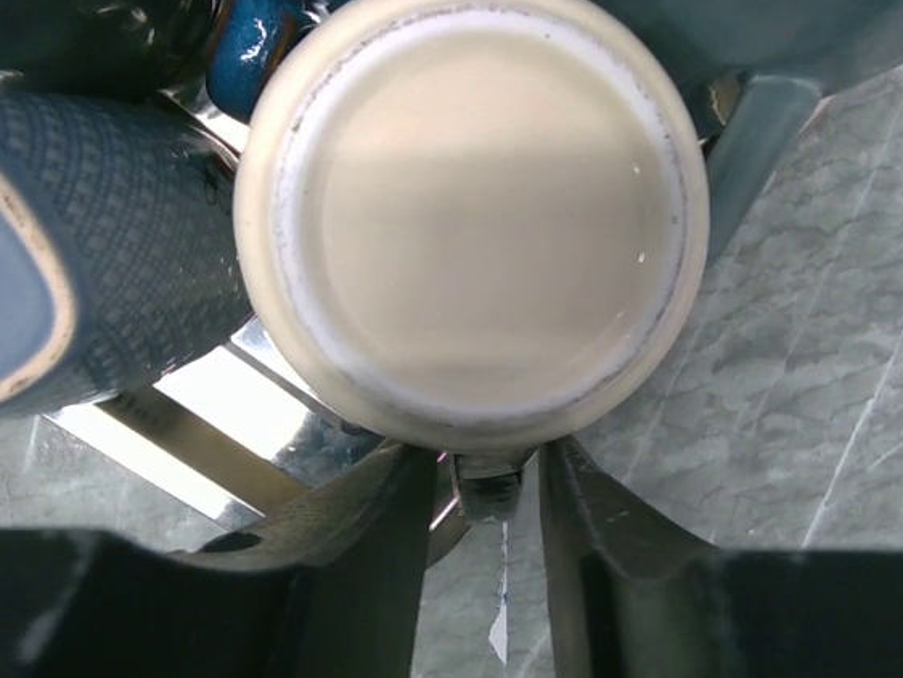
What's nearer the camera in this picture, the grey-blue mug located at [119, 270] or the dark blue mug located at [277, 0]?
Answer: The grey-blue mug.
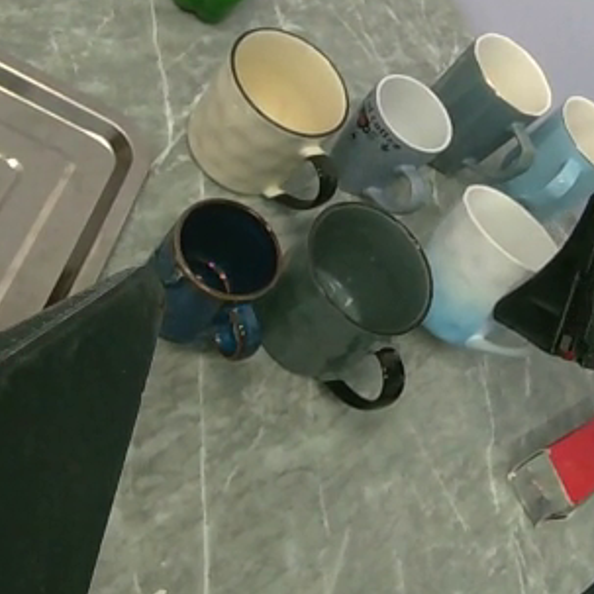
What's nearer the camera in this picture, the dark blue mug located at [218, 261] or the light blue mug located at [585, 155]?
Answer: The dark blue mug.
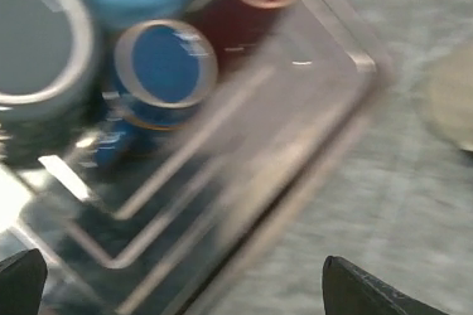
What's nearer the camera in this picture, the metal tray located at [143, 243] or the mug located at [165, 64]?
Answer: The mug.
